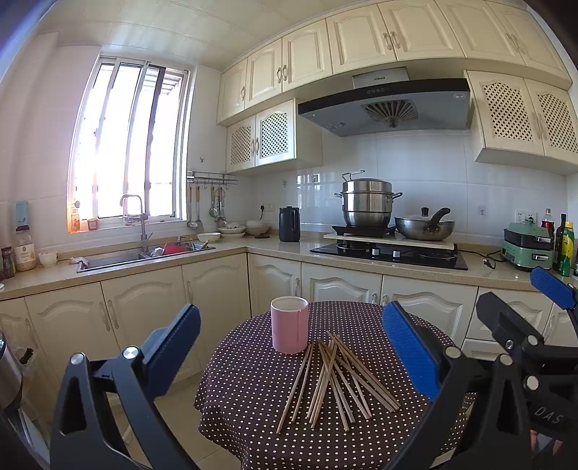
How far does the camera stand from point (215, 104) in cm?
157.7

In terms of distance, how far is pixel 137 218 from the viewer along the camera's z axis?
121.9cm

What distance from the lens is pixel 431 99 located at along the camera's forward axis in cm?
68.9

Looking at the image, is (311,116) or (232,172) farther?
(232,172)

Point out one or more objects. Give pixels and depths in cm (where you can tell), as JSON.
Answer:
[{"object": "steel pot", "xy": [367, 203], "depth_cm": 103.0}, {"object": "sink", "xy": [119, 259]}, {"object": "pink cup", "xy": [289, 324], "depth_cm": 43.1}, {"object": "brown polka-dot cloth", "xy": [253, 391], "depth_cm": 32.3}, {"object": "black kettle", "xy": [289, 224], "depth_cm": 141.6}, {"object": "wok", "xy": [426, 226], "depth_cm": 80.8}]

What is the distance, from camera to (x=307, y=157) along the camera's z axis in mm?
1406

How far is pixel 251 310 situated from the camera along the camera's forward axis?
1364mm

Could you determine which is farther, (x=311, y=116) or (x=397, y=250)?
(x=311, y=116)

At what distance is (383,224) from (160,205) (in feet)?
4.96

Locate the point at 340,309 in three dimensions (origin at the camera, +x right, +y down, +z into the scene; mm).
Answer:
(156, 208, 653)

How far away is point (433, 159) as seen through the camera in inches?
42.09

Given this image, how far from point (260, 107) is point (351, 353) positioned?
1580mm

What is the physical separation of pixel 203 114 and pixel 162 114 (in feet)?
1.15

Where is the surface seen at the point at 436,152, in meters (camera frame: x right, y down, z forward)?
(0.877, -0.537, 1.045)

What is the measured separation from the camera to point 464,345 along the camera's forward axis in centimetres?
60.5

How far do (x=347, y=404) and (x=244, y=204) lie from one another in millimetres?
1839

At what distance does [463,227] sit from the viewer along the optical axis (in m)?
1.00

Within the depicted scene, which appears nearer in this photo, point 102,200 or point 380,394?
point 380,394
